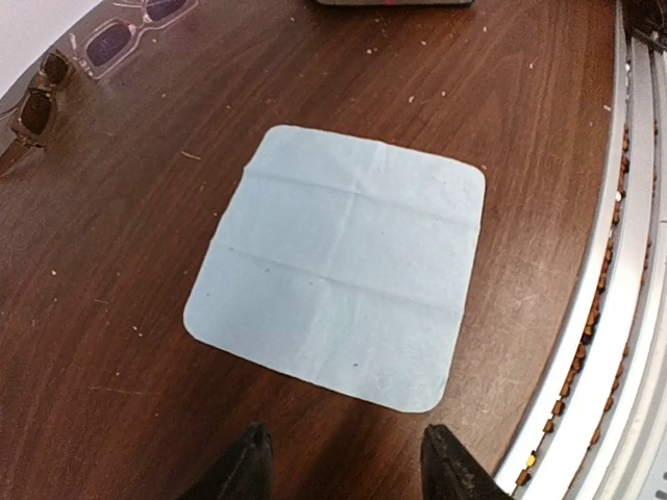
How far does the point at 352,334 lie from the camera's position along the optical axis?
16.1 cm

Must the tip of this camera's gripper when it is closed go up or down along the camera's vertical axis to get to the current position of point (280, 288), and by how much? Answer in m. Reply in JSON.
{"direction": "up", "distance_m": 0.039}

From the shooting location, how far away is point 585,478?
121 mm

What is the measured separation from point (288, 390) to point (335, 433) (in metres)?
0.030

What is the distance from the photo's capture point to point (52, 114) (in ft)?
0.824

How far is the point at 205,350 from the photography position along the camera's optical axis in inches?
6.44

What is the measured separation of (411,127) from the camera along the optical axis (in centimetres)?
20.0

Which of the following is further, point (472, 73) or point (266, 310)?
point (472, 73)

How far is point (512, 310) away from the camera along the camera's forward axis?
157 millimetres

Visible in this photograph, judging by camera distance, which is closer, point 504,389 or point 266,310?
point 504,389

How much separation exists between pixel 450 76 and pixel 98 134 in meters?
0.283

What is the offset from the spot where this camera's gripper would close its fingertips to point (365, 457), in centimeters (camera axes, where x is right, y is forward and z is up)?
(0.9, 4.7, -3.5)

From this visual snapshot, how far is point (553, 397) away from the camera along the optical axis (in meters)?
0.139

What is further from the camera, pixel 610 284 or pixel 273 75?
pixel 273 75

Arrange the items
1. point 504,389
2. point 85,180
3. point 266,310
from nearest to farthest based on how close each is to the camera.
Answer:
point 504,389 → point 266,310 → point 85,180

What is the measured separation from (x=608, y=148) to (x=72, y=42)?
0.628m

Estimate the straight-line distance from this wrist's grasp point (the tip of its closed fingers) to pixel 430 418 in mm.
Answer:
66

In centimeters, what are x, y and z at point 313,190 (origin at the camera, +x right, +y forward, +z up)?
(-1.6, 19.0, 3.9)

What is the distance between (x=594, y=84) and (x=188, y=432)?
1.199ft

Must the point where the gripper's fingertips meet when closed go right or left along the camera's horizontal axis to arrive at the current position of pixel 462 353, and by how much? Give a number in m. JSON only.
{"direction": "right", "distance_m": 0.054}

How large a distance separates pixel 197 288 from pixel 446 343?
0.424 feet

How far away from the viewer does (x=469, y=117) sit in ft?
0.658

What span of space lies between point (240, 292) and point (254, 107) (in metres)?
0.129

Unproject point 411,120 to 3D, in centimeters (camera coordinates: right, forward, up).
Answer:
(4.2, 20.3, 8.7)

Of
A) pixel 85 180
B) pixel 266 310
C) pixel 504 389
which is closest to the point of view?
pixel 504 389

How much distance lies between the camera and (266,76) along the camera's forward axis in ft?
0.756

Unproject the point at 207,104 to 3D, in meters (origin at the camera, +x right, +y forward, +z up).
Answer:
(-0.098, 0.226, 0.114)
